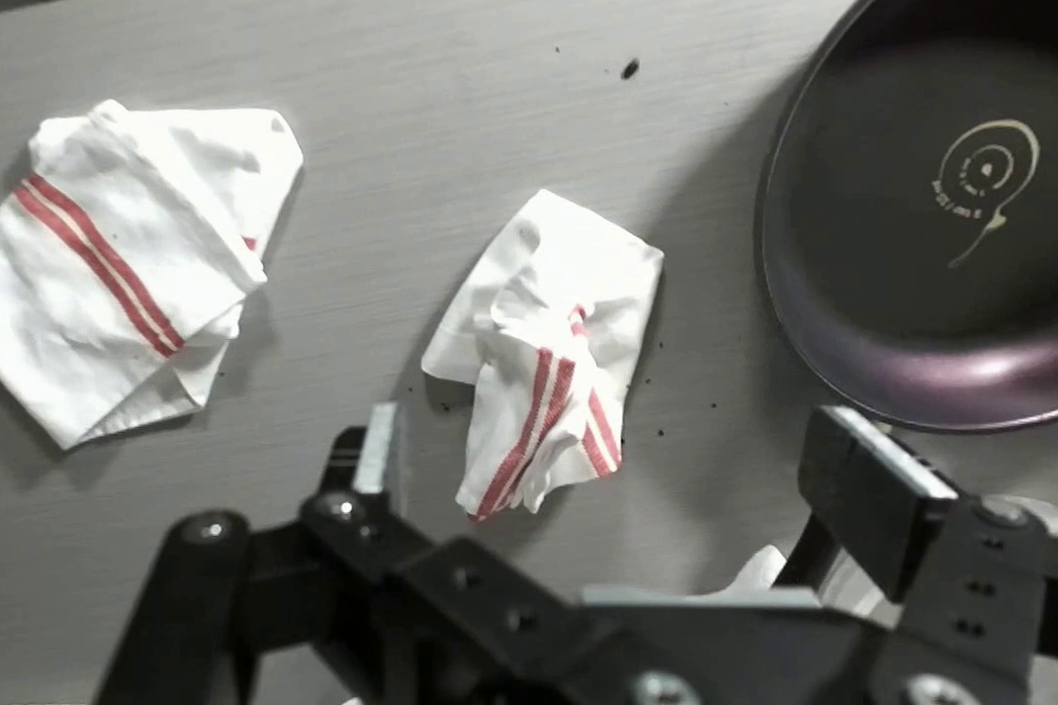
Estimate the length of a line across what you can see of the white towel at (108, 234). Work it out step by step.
Real span ~ 15.5 cm
Edges: (30, 175), (238, 332)
Apparent span = sqrt((238 - 30)**2 + (332 - 175)**2) = 261 px
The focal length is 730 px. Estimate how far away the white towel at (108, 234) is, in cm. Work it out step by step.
Distance = focal length * real span / apparent span = 730 * 15.5 / 261 = 43.4 cm
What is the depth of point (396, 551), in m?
0.102
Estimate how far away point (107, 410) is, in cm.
50.2
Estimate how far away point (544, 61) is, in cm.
42.8
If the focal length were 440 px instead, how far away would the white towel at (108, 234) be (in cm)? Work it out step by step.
Distance = focal length * real span / apparent span = 440 * 15.5 / 261 = 26.1 cm
